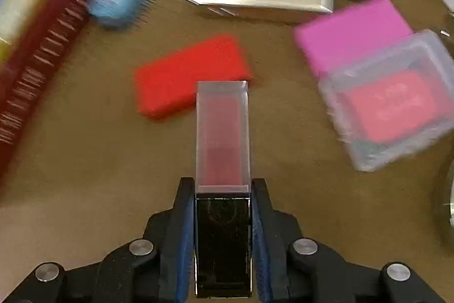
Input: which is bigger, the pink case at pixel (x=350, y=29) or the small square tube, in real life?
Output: pink case
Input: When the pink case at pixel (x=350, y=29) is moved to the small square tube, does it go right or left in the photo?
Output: left
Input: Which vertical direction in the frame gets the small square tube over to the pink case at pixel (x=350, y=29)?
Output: up
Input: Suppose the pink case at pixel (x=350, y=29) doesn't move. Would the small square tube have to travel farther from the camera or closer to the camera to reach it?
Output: farther
